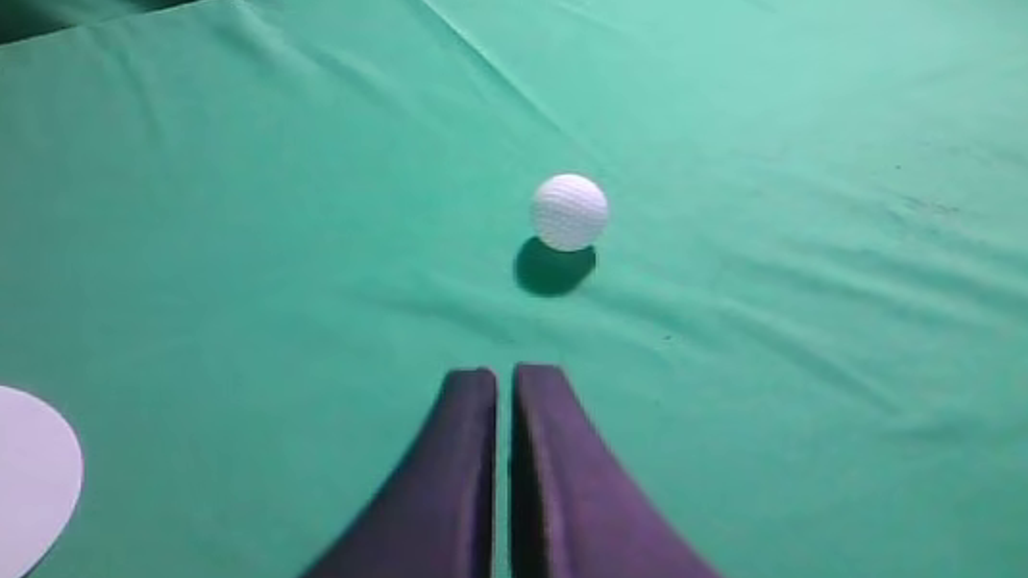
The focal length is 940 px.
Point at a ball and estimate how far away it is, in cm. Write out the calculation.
Location: (571, 204)
Opposite edges: (533, 213), (608, 213)
Size in the image = 608 - 533 = 75 px
Real size ≈ 3.8 cm
Distance = focal length * real size / size in the image = 940 * 3.8 / 75 = 47.6 cm
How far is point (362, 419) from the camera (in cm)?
41.2
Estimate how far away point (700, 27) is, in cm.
70.6
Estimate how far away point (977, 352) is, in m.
0.439
